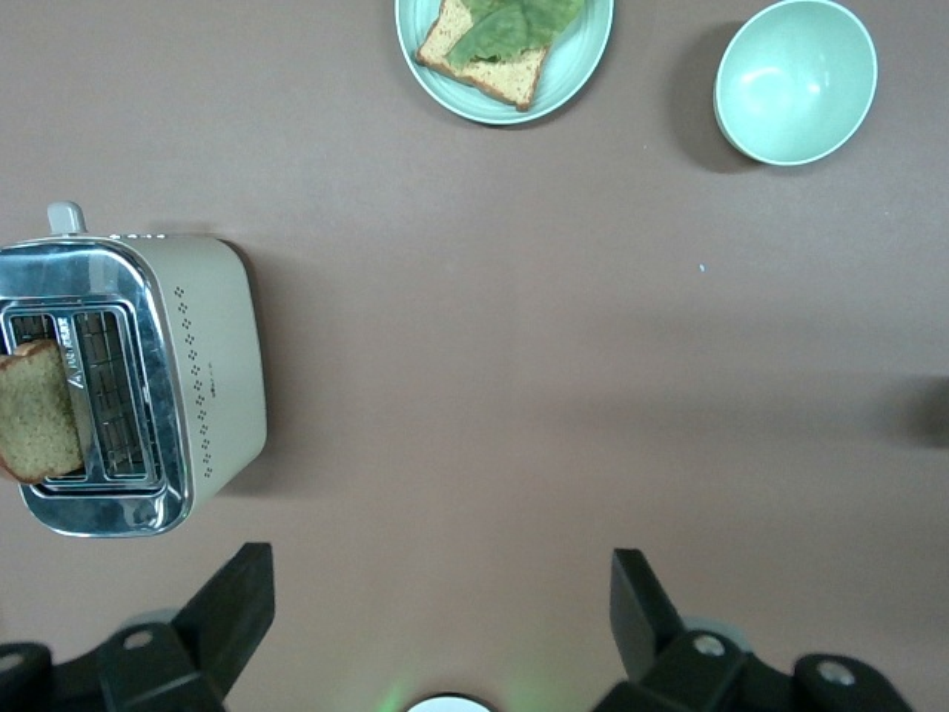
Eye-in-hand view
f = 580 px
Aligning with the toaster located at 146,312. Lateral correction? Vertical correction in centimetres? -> 24.9 centimetres left, 7.6 centimetres up
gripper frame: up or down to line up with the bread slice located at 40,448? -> down
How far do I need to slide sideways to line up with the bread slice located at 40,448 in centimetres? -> 33.8 centimetres left
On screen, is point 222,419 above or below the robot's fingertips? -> above
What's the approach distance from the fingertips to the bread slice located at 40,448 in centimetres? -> 28.5 centimetres
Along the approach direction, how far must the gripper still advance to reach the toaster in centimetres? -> 28.6 centimetres
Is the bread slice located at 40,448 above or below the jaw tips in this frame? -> above
